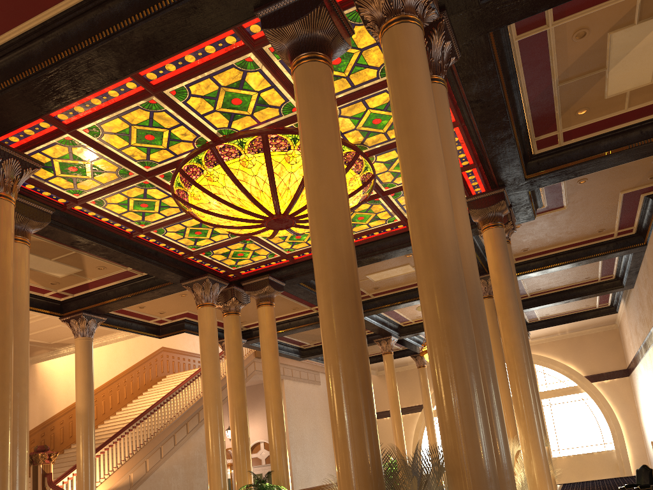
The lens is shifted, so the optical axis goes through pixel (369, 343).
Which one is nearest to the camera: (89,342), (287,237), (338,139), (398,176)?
(338,139)

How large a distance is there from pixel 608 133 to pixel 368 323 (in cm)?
899

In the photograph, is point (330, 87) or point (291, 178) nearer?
point (330, 87)

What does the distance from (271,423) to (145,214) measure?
443 cm

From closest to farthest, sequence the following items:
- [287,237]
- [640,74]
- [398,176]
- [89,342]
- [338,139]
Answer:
[338,139] < [640,74] < [398,176] < [287,237] < [89,342]

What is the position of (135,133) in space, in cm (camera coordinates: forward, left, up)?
(662, 284, 252)

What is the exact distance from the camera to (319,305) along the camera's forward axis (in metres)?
4.34

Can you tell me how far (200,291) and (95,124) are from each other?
4.57m

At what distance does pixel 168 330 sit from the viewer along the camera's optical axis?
1445 cm

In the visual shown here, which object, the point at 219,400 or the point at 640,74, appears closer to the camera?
the point at 640,74

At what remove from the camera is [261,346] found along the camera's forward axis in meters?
11.0

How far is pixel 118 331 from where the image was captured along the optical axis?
48.5 ft

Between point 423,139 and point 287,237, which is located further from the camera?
point 287,237

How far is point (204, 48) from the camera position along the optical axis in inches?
216

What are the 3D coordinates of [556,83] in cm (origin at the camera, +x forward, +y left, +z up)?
(680, -224, 319)

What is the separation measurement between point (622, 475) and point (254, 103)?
2161 centimetres

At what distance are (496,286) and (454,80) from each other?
328 cm

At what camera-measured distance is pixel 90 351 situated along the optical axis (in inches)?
465

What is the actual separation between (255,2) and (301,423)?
1931 cm

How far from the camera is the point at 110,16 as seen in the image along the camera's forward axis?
15.9 feet

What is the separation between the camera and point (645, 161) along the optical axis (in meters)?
9.22

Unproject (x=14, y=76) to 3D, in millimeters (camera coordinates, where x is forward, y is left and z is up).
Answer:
(5221, 3386, 2513)

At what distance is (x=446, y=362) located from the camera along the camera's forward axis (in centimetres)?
384
